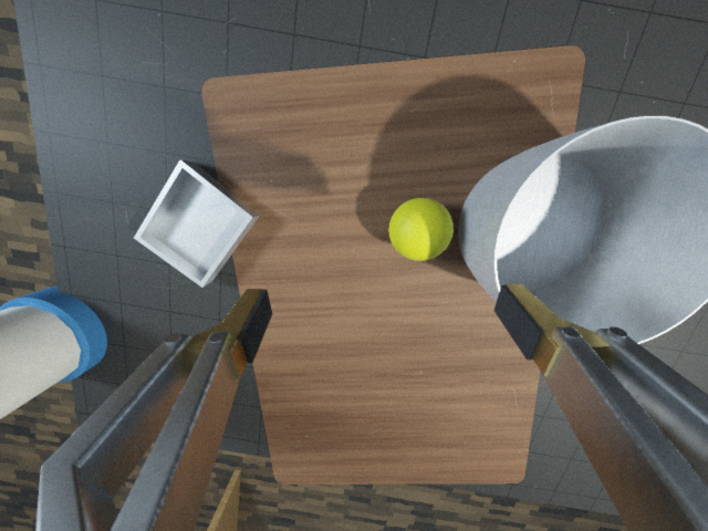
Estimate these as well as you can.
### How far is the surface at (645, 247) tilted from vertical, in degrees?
5

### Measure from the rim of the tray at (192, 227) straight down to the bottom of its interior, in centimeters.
1.2

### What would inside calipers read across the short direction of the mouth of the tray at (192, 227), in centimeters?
5.9

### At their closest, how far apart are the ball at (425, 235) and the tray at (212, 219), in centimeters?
10.8

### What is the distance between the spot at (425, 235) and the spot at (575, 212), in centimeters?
13.4

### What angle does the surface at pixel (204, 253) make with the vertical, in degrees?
90

